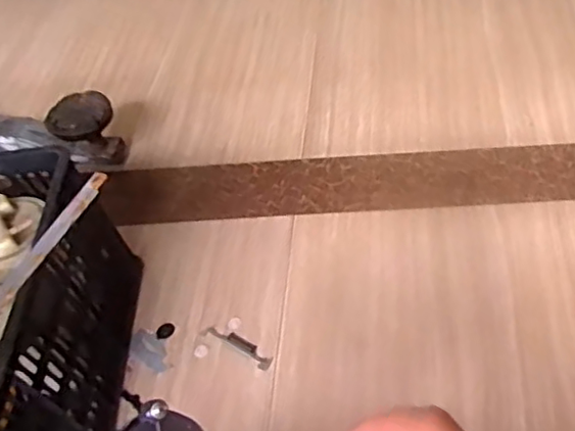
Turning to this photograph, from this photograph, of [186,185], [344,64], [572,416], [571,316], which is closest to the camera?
[572,416]

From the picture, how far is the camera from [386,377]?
88.0 cm

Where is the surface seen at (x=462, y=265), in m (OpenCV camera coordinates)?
(0.288, 0.082, 0.966)

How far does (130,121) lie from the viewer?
1.398 m

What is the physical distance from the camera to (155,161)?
1315 mm

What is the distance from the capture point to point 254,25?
155.9 cm

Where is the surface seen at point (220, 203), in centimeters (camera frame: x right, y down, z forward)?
(-11.9, -2.1, 118.8)

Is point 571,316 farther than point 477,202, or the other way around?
point 477,202

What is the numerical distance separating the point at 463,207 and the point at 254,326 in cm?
41.6

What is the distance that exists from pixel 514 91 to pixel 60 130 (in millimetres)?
877

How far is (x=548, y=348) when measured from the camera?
848mm

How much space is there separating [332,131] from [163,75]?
17.94 inches

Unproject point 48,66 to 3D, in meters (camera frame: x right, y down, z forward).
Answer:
(-0.539, -0.342, 1.560)

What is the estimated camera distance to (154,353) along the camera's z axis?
3.319ft

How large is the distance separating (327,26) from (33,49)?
707 millimetres

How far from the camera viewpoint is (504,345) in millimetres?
868

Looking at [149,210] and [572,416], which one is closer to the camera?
[572,416]

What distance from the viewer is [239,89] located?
4.621ft

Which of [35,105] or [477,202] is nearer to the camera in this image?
[477,202]

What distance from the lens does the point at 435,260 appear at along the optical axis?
3.230 ft

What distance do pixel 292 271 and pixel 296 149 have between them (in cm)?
30.6

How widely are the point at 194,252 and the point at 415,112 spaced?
20.16 inches

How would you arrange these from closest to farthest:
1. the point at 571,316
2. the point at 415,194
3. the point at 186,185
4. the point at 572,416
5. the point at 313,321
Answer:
the point at 572,416, the point at 571,316, the point at 313,321, the point at 415,194, the point at 186,185
